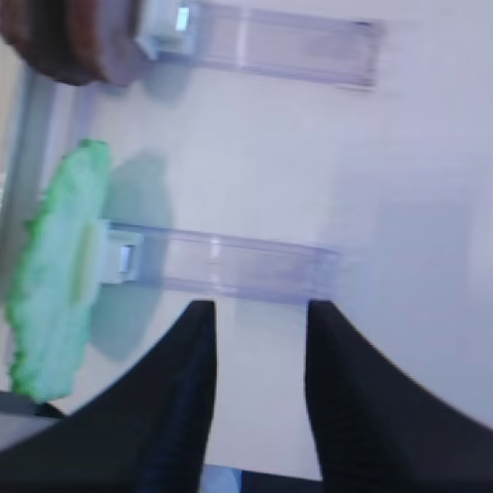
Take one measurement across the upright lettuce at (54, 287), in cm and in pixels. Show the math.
True size ≈ 11.0 cm
Opposite edges: (30, 397), (87, 140)
Size in the image = √((87 − 30)² + (397 − 140)²) = 263 px
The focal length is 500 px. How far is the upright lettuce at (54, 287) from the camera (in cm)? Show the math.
Distance = focal length × true size ÷ size in the image = 500 × 11.0 ÷ 263 = 20.9 cm
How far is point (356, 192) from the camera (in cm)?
28.2
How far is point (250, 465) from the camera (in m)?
0.29
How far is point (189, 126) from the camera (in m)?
0.28
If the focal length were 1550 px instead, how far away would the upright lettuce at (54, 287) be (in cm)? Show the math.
Distance = focal length × true size ÷ size in the image = 1550 × 11.0 ÷ 263 = 64.8 cm
